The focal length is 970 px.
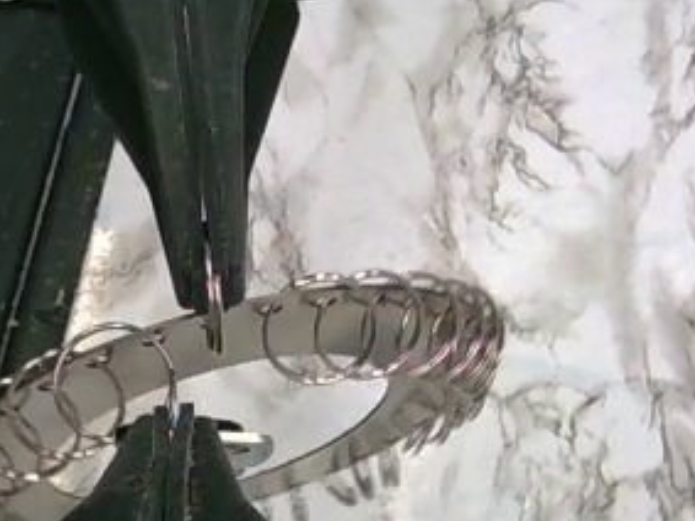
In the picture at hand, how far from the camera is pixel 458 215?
0.48 meters

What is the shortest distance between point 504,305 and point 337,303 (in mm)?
292

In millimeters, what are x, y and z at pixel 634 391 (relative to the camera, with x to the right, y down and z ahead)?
(129, 60, 455)

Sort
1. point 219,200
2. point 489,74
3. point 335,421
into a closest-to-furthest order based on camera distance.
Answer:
point 219,200 → point 335,421 → point 489,74

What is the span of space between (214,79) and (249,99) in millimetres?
36

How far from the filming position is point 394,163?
0.49m

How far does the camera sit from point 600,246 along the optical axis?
19.09 inches

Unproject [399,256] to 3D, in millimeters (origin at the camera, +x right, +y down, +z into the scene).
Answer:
(24, -1, 472)

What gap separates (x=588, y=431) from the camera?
1.457 feet

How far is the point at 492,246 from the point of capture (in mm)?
479

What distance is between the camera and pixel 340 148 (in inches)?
19.46

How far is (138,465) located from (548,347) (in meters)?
0.36

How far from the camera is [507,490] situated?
42.8cm

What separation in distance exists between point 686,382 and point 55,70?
347mm

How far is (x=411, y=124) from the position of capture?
19.88 inches

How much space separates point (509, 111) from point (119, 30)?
375 millimetres

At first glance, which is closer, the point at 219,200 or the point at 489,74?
the point at 219,200

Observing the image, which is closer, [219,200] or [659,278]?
[219,200]

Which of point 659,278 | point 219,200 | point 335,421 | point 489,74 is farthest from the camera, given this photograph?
point 489,74

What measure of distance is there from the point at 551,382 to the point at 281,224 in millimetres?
146

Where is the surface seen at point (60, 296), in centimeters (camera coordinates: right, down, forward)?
(-13.7, 1.7, 44.8)

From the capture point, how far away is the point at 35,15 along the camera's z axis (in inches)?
20.13
